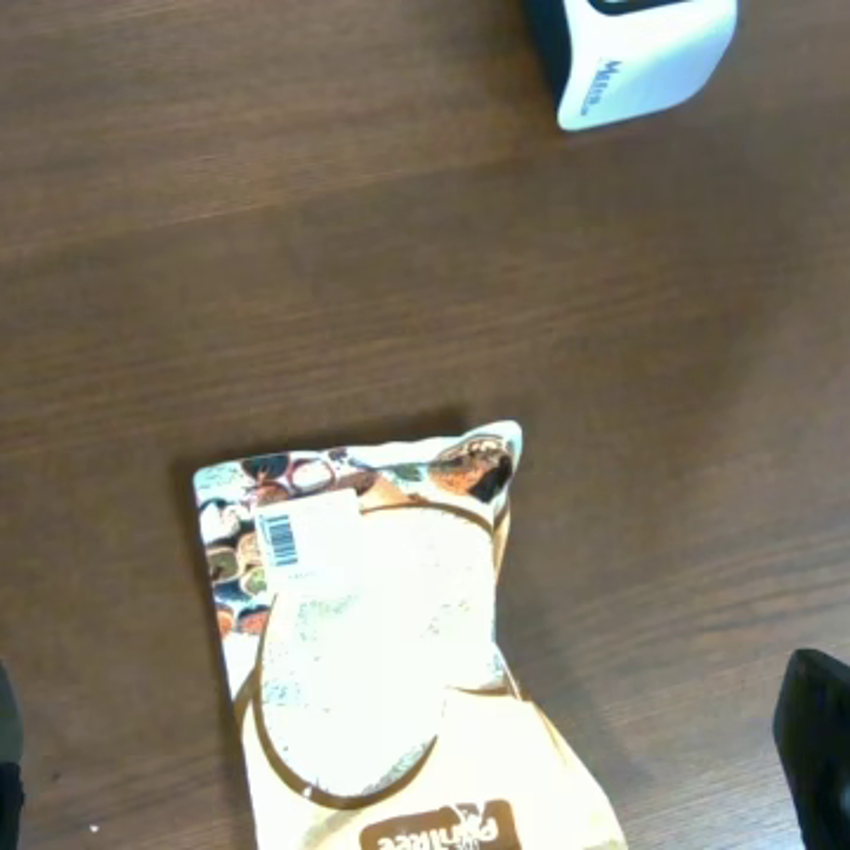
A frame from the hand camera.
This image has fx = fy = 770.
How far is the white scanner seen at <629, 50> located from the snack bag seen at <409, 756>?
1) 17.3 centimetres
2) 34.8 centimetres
2)
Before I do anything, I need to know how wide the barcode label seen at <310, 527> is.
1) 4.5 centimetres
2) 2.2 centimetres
1)
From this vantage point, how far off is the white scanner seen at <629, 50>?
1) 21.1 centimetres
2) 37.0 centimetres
2)
